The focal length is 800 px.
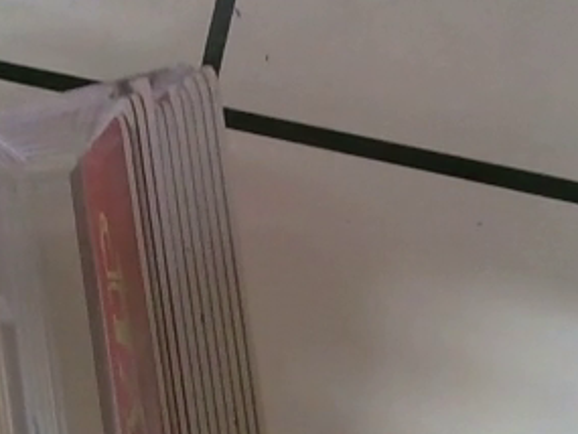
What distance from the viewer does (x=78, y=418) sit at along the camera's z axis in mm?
161

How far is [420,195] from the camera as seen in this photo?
5.89 inches

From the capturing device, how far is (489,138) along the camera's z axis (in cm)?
14.7

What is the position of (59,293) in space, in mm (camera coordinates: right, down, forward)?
(-47, 15, 161)

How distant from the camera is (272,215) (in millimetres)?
154

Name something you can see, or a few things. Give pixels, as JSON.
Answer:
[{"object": "credit cards", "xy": [197, 368]}]

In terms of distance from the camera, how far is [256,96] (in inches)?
6.08

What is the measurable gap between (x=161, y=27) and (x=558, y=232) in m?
0.085

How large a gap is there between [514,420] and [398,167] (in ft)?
0.164

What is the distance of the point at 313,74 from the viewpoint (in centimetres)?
15.3

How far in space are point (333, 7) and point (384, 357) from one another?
0.067 meters

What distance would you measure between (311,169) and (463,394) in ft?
0.163

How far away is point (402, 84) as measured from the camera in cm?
15.0

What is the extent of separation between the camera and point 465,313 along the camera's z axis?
0.487ft

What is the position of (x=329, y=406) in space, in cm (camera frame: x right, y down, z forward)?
(0.7, 3.6, 15.3)
